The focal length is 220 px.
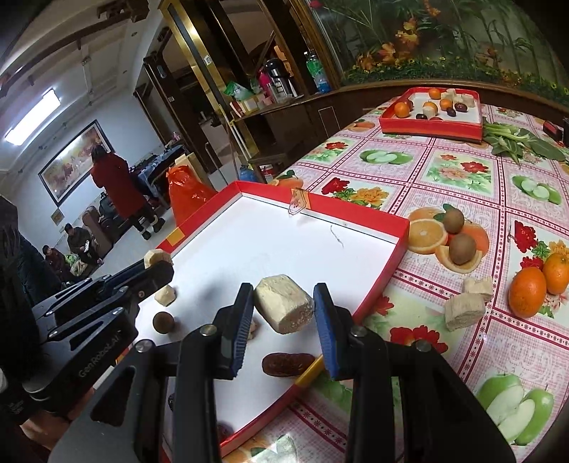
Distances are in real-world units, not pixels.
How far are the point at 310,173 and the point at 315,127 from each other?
1.222 m

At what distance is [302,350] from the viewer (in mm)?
133

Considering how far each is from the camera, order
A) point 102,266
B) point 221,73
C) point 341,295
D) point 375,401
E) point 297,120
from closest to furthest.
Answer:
point 375,401, point 341,295, point 297,120, point 221,73, point 102,266

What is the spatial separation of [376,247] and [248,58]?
2.300 metres

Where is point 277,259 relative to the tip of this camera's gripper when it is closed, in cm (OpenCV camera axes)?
(-0.5, -1.3, 8.0)

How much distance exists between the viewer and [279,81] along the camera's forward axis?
4.759 ft

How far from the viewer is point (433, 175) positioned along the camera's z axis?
218 millimetres

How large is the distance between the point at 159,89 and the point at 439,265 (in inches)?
158.85

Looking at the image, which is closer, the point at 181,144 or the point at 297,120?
the point at 297,120

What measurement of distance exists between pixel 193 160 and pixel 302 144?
2.550ft

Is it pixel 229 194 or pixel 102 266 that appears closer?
pixel 229 194

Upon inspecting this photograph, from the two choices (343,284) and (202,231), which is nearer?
(343,284)

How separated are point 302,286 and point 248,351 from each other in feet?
0.223

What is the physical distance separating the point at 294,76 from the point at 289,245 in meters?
1.569

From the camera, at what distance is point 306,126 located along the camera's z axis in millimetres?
1369

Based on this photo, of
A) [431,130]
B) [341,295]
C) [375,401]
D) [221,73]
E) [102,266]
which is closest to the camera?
[375,401]

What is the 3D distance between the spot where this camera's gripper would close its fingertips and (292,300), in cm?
2.2

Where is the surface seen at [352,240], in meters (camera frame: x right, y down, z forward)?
(0.064, 0.005, 0.192)

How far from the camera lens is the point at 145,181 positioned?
9.560 ft

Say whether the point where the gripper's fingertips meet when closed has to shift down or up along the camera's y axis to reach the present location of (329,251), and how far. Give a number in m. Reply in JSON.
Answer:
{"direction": "up", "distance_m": 0.021}

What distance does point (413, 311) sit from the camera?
12.8 cm

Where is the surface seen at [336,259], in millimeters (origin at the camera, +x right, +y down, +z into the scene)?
(47, 21, 183)

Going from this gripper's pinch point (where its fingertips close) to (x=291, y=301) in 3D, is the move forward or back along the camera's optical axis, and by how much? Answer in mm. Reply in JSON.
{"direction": "back", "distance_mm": 22}

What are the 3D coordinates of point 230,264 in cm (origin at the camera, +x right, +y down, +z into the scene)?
(-5.5, 3.2, 23.0)

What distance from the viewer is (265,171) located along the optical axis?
1795 mm

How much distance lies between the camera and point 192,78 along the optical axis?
395.9cm

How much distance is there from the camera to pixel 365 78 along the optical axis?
101.1 centimetres
